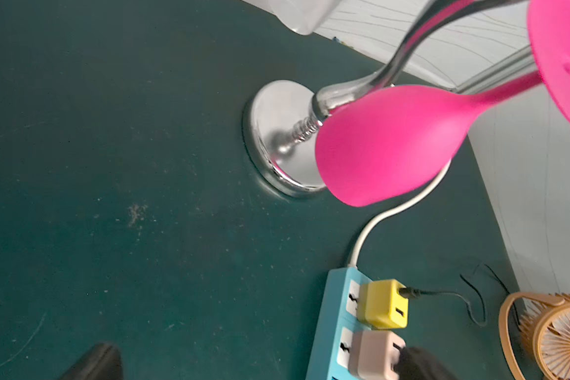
Question: Is a right pan the correct fix for the yellow plug at [386, 309] being off-centre?
Answer: Yes.

Question: If you ran np.fliplr on the photo, which side would the pink plug at [375, 359] appear on, right or left?
Answer: Left.

Question: Should a rope on the pink plug at [375, 359] be pulled leftwards to centre it in the frame?
Answer: Yes.

